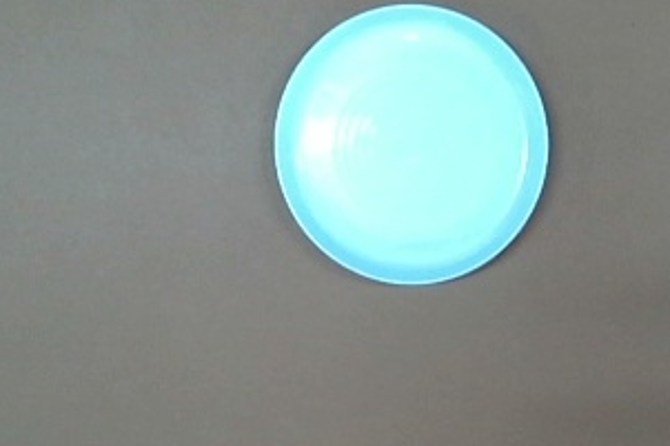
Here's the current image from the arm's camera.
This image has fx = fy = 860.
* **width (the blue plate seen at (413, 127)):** 18.4 cm
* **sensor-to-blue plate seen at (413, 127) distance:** 59.0 cm
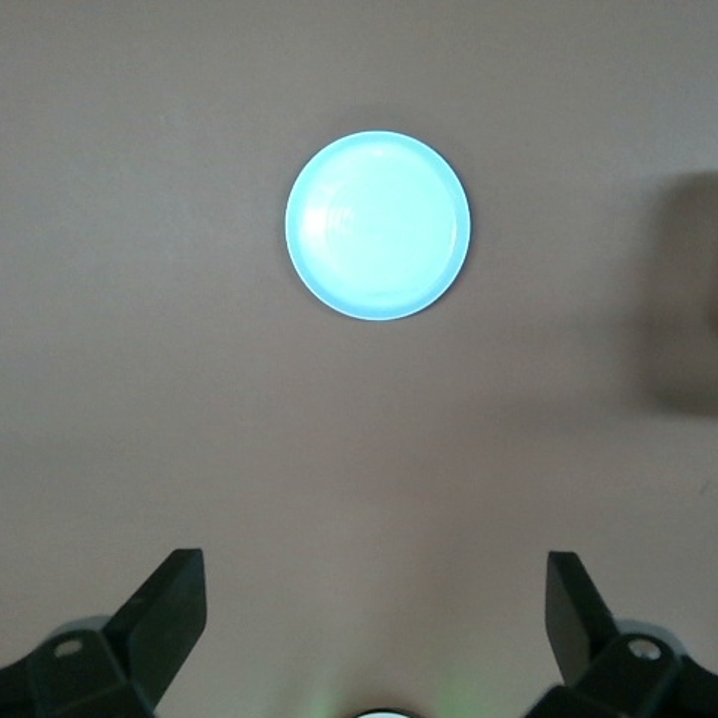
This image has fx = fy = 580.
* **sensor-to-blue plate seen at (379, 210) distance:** 58.8 cm
